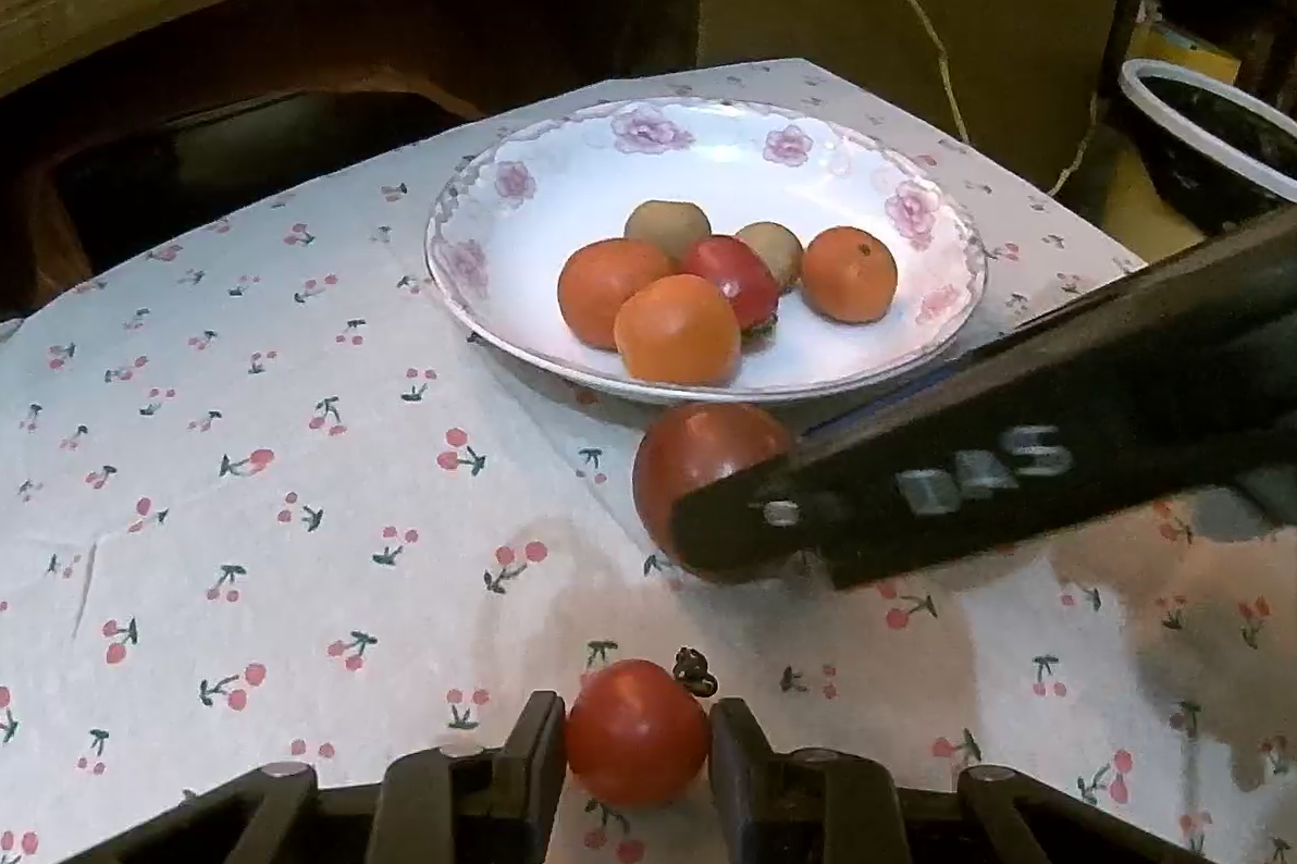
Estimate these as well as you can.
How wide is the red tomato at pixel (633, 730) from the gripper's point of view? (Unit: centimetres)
2.6 cm
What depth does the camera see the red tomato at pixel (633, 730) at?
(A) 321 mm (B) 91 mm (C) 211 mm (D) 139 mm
(D) 139 mm
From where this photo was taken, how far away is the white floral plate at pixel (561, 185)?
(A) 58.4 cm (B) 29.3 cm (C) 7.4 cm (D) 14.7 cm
(B) 29.3 cm
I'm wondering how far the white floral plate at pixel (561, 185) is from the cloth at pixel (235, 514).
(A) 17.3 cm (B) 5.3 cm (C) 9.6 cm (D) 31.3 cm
(A) 17.3 cm
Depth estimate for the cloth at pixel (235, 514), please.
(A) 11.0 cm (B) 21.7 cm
(B) 21.7 cm
